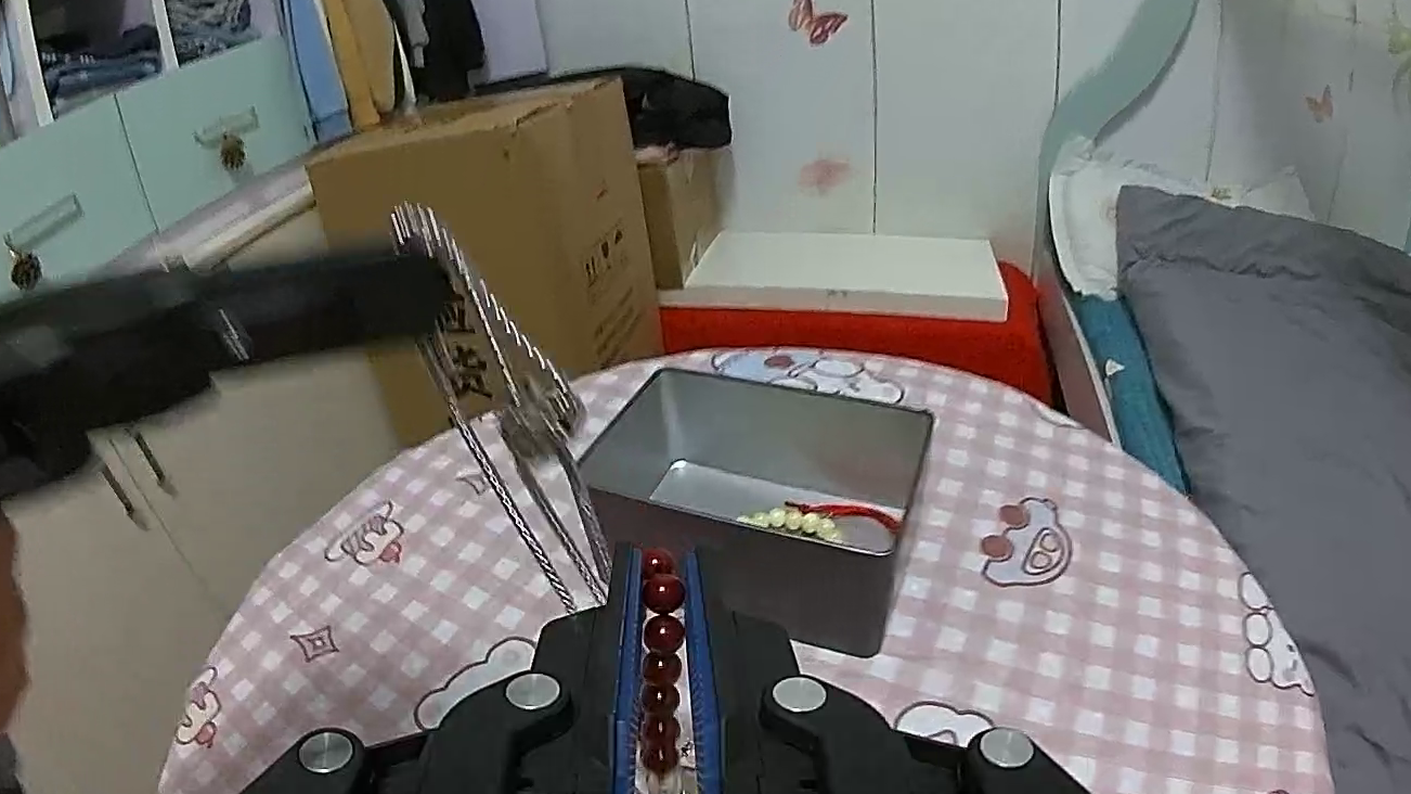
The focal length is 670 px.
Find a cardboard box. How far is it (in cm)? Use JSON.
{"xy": [681, 197], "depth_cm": 126.1}
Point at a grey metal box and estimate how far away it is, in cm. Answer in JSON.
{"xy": [704, 447], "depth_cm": 36.6}
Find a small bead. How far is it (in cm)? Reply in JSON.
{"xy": [662, 632], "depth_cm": 11.4}
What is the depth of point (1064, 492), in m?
0.32
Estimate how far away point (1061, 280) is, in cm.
109.3
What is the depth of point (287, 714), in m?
0.26
